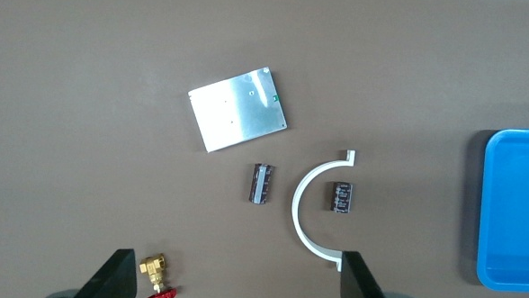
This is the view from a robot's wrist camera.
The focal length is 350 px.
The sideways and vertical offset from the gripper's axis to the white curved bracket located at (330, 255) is 0.125 metres to the right and 0.164 metres down.
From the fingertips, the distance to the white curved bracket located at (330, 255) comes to 0.443 metres.
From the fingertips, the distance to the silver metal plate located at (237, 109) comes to 0.391 metres.
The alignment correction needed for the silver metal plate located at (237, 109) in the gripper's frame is 0.025 metres to the left and 0.073 metres up.
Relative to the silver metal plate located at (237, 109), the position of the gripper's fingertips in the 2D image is lower.
